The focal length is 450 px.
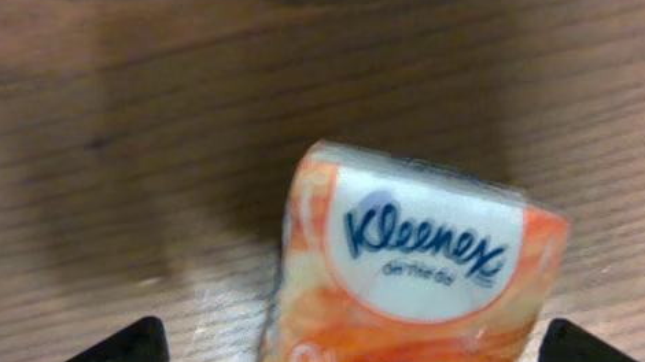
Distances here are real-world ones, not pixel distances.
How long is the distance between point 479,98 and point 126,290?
0.097 metres

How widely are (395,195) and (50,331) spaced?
96mm

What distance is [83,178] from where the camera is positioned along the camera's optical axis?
0.106 m

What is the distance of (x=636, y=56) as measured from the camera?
0.099 meters

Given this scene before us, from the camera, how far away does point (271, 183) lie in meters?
0.106

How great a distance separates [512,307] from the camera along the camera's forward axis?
3.07 inches

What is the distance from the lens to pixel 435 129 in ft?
0.339

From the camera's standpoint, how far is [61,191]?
0.107 meters

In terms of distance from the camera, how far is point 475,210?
76 mm

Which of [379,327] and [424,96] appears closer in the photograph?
[379,327]

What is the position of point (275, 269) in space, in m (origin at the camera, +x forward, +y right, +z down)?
(0.111, -0.011, 0.022)

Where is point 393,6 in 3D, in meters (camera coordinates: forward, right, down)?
(0.097, 0.016, -0.038)

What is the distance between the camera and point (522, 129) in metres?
0.103

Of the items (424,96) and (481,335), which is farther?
(424,96)

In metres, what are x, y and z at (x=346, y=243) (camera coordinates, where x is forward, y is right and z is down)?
(0.077, 0.004, 0.011)

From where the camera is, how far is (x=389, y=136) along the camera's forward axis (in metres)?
0.104

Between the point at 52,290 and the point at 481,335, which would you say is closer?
the point at 481,335

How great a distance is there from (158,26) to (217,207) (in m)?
0.042

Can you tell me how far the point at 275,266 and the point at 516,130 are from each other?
2.64 inches

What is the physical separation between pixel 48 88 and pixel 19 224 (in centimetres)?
3.3
